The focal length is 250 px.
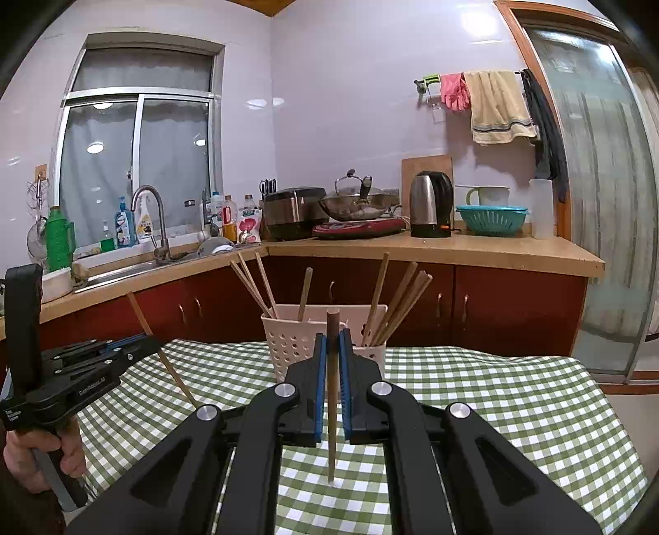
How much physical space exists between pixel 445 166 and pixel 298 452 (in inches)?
46.24

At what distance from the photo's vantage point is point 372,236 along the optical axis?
91.6 cm

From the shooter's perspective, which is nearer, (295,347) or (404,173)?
(295,347)

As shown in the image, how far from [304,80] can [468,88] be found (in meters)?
1.131

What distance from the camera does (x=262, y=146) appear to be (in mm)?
1588

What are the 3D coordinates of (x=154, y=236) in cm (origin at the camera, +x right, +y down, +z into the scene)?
(-96.9, -22.6, 112.8)

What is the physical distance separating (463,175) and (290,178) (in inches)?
44.05

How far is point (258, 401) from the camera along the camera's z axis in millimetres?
71

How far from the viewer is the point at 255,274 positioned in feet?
3.256

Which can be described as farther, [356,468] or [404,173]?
[404,173]

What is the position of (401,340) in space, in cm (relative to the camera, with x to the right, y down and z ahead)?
(21.5, 19.5, 73.9)

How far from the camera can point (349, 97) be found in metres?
1.202

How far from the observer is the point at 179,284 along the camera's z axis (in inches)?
28.93

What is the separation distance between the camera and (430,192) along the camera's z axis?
775 millimetres

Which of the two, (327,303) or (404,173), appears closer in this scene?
(327,303)

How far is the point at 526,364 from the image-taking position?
361 millimetres

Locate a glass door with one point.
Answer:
(610, 206)

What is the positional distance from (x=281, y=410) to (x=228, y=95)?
1901 millimetres
